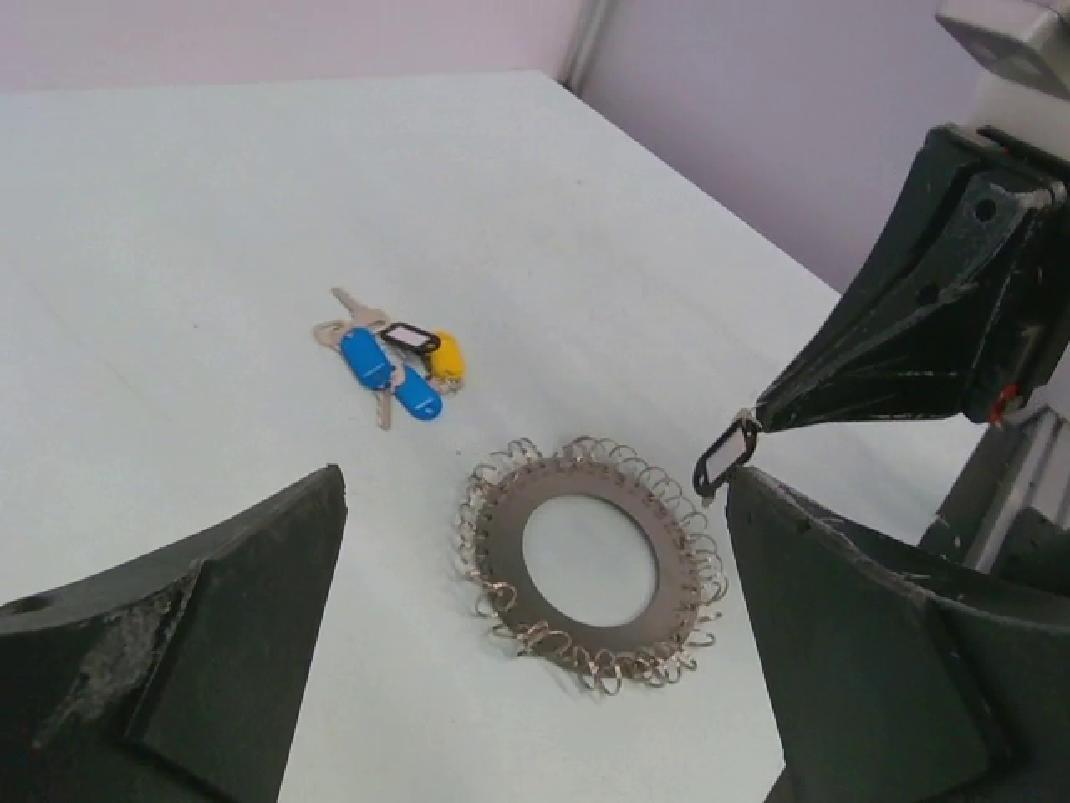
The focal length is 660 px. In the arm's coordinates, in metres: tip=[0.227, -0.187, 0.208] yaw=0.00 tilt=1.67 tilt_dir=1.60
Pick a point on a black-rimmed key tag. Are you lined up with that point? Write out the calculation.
Black-rimmed key tag: at (410, 338)
Spot straight below the gripper: (397, 756)
Gap right in the picture ≈ -0.032 m
Gap up in the picture ≈ 0.252 m
Picture right, in the arm's axes = (cos(yaw), sin(yaw)) = (cos(0.00), sin(0.00)) = (1.000, 0.000)
Picture up, in the arm's axes = (-sin(yaw), cos(yaw)) = (0.000, 1.000)
Move = gap right · picture right + gap up · picture up = -0.032 · (1.000, 0.000) + 0.252 · (0.000, 1.000) = (-0.032, 0.252) m
Target = tip + move = (0.227, -0.187) + (-0.032, 0.252) = (0.195, 0.065) m
Length of the move = √((-0.032)² + 0.252²) = 0.254 m
Lined up (within 0.02 m)? 0.254 ≥ 0.02, so no
